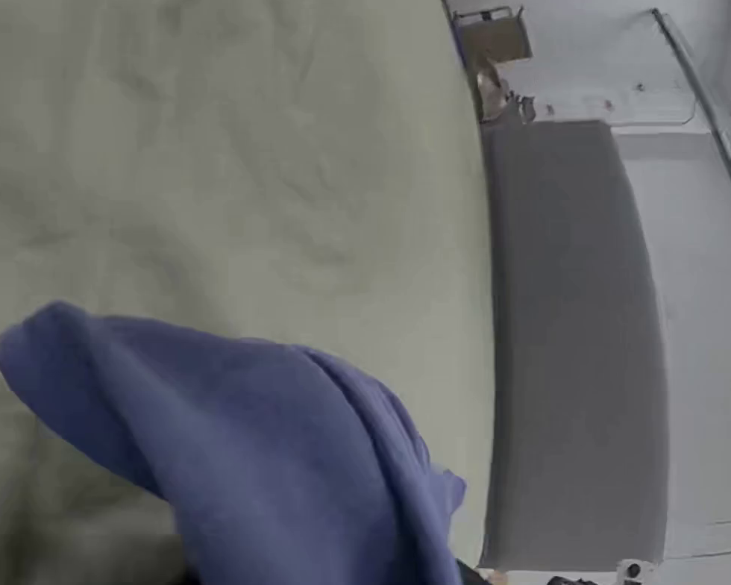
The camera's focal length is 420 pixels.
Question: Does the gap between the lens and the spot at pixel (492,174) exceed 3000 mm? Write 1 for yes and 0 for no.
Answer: 0

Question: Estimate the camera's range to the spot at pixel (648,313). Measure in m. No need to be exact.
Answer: 1.04 m

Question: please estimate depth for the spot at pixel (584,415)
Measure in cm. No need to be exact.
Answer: 99 cm

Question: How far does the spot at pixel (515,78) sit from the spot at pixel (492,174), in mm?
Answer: 7382 mm

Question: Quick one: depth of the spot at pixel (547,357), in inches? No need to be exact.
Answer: 43 in

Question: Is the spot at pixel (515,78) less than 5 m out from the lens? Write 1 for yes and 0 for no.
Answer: 0

